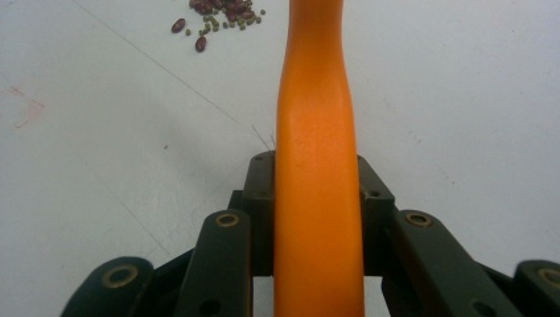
Does pixel <41, 86> appear closer to the camera than the brush located at <317, 164> in this picture? Yes or no? -> No.
How much larger is the depth of pixel <436, 50> than that of pixel <139, 270>? -> 18.0 cm.
is pixel <223, 61> closer than 14 cm to the camera
Yes or no? -> No.
How far back from the lens is pixel <230, 110>? -> 21.4 cm.
Find the depth of pixel <415, 28>. -> 25.4 cm.
How much distance separates the camera from pixel <443, 83>? -> 22.3 cm.
